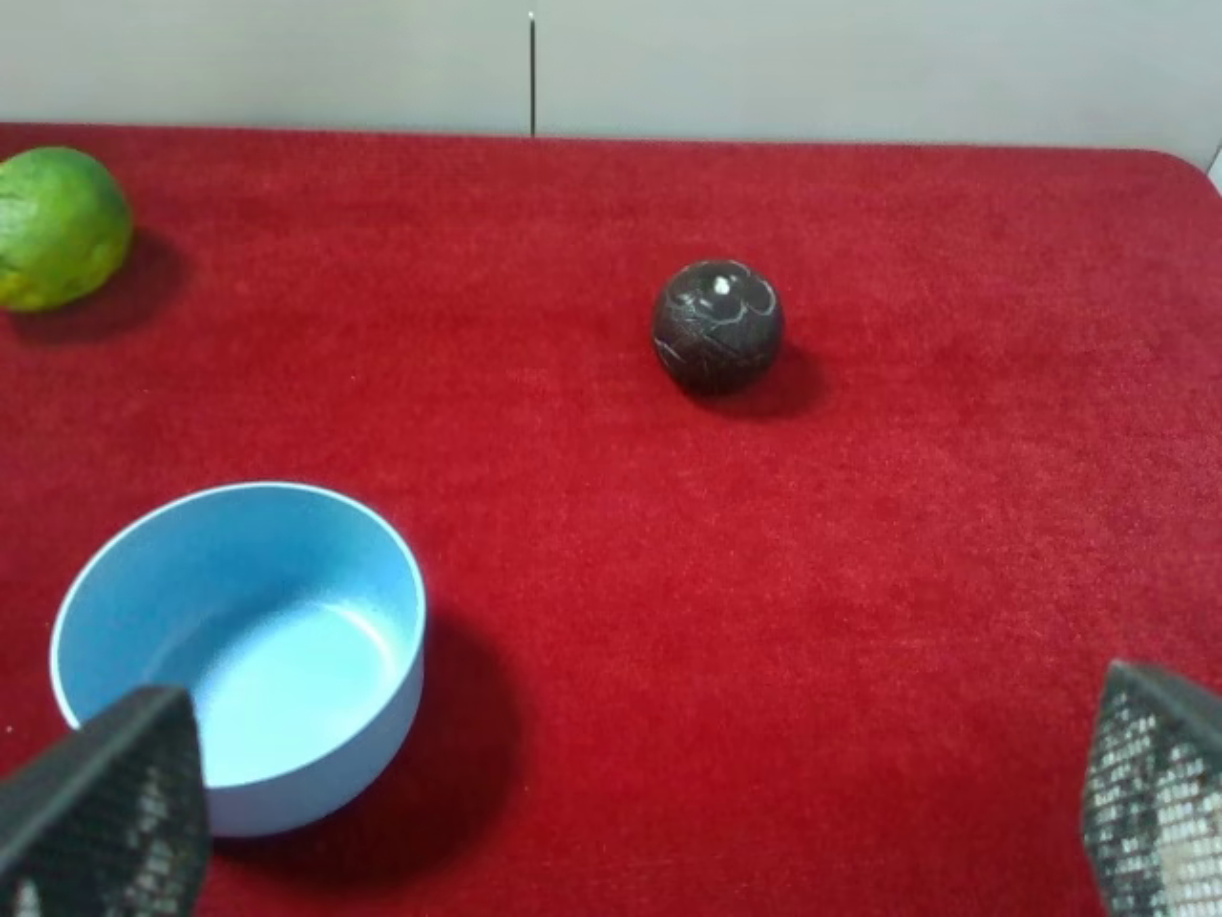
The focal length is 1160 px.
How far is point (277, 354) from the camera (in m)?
0.534
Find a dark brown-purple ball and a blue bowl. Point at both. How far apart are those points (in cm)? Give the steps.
Dark brown-purple ball: at (718, 323), depth ≈ 49.5 cm
Blue bowl: at (270, 597), depth ≈ 43.6 cm
Offset in the image plane ≈ 20.4 cm
Depth offset = 49.5 - 43.6 = 5.9 cm
Straight-line distance = √(offset in the image plane² + depth offset²) = √(20.4² + 5.9²) = 21.2 cm
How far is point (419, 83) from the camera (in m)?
0.664
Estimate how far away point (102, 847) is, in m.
0.105
